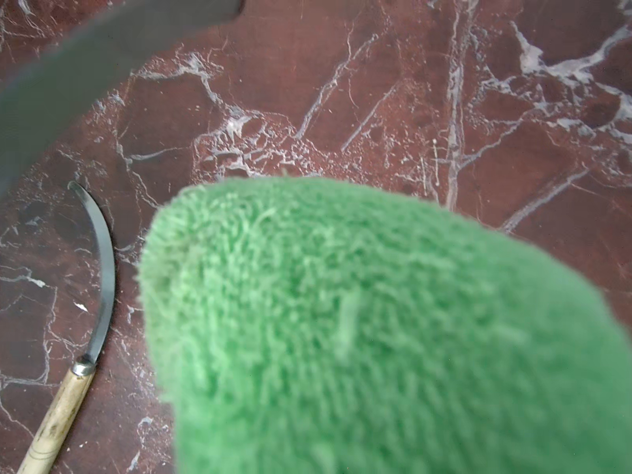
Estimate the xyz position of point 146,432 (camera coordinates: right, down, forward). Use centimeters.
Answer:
(-16.6, 17.9, 26.3)

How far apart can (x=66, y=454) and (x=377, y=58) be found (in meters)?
0.47

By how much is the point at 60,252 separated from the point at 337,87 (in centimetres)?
30.8

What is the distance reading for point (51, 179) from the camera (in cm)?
26.2

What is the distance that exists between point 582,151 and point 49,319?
508 mm

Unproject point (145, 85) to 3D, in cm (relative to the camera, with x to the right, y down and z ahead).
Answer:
(-16.1, -13.3, 24.9)

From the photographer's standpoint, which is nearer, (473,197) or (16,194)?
(473,197)

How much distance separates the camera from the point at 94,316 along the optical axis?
26.4 centimetres

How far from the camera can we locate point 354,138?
232 mm

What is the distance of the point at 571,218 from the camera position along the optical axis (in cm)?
21.8

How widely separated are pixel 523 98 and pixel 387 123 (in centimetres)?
11.0

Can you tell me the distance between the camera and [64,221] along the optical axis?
0.26m

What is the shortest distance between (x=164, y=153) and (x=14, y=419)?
0.996ft

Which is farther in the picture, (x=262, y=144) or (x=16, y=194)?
(x=16, y=194)

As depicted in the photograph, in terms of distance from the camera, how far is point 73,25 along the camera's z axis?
253 millimetres

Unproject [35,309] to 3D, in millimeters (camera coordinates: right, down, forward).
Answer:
(-285, 69, 270)

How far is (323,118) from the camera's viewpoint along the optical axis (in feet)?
0.77

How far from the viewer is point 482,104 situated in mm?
221

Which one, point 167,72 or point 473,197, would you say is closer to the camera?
point 473,197

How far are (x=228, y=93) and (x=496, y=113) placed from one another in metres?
0.23

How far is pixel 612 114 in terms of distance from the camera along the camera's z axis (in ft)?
0.69
